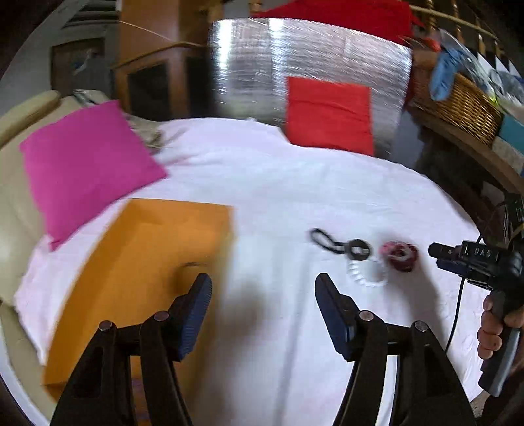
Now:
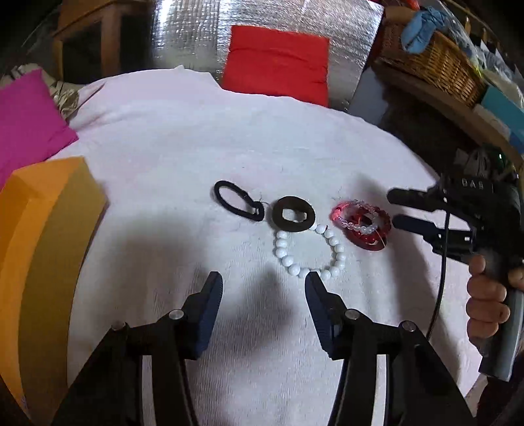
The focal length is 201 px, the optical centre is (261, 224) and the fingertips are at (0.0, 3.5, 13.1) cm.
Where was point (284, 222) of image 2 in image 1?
[354, 254]
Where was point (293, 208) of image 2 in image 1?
[359, 246]
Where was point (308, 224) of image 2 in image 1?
[368, 255]
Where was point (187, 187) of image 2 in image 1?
[290, 230]
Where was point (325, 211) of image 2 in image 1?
[377, 247]
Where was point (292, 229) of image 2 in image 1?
[360, 258]
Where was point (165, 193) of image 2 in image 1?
[276, 234]
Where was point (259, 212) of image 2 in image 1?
[339, 248]
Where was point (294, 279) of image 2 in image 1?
[361, 287]
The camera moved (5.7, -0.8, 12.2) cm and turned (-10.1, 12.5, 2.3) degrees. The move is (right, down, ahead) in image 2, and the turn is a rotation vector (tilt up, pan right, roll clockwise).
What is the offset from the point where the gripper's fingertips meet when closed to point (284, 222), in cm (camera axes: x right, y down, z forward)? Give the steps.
Same point in image 1: (354, 254)
Lens distortion: too large to triangulate
Depth by eye ≈ 18.4 cm
Right of the camera = (x − centre x) × depth ÷ focal length = (284 − 261) × 18.4 ÷ 201 = 2.1 cm
Down from the camera = (y − centre y) × depth ÷ focal length = (222 − 224) × 18.4 ÷ 201 = -0.2 cm
From the fingertips = (right, down, depth) − fingertips = (2.1, -0.2, 18.4) − (0.0, 3.5, 13.1) = (2.1, -3.7, 5.3) cm
Is that point where the fingertips would close? no
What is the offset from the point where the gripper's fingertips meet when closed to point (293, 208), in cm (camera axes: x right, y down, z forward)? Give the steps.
Same point in image 1: (359, 246)
Lens distortion: too large to triangulate
Depth by eye ≈ 20.5 cm
Right of the camera = (x − centre x) × depth ÷ focal length = (293 − 261) × 20.5 ÷ 201 = 3.3 cm
Down from the camera = (y − centre y) × depth ÷ focal length = (208 − 224) × 20.5 ÷ 201 = -1.6 cm
From the fingertips = (right, down, depth) − fingertips = (3.3, -1.6, 20.5) − (0.0, 3.5, 13.1) = (3.3, -5.1, 7.4) cm
Is that point where the fingertips would close? no
